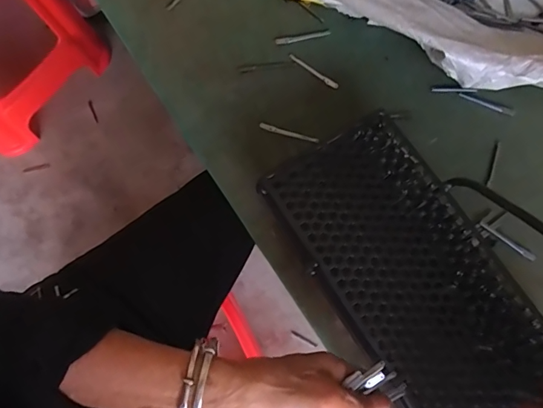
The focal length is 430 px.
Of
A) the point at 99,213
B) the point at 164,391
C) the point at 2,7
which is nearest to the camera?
the point at 164,391

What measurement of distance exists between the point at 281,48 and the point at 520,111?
285 mm

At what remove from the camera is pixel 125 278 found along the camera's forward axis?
0.52 metres

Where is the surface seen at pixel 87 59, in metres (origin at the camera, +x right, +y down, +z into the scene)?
(-0.469, -0.370, 1.088)

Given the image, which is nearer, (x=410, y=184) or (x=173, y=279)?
(x=410, y=184)

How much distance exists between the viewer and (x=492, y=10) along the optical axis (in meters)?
0.52

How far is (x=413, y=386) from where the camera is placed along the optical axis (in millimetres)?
423

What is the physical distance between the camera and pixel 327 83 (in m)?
0.50

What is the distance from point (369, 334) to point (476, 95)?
296mm

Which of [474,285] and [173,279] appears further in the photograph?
[173,279]

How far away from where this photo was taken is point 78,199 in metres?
1.08

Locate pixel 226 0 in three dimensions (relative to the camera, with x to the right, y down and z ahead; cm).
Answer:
(-5.6, -25.2, 52.9)

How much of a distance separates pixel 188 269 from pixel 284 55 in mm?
292

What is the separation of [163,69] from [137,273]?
0.25 meters

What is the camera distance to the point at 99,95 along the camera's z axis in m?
1.14

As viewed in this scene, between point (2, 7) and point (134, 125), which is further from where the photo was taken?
point (2, 7)

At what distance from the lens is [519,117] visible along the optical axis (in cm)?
48.6

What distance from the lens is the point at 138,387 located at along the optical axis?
0.936 ft

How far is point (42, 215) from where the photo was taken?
1070 millimetres

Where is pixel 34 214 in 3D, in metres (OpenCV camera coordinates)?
(-0.594, 0.026, 1.065)

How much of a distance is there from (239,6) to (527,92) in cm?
35.5

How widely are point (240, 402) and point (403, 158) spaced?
0.25 metres

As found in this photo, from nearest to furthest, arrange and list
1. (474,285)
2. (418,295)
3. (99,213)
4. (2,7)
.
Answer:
(474,285) → (418,295) → (99,213) → (2,7)
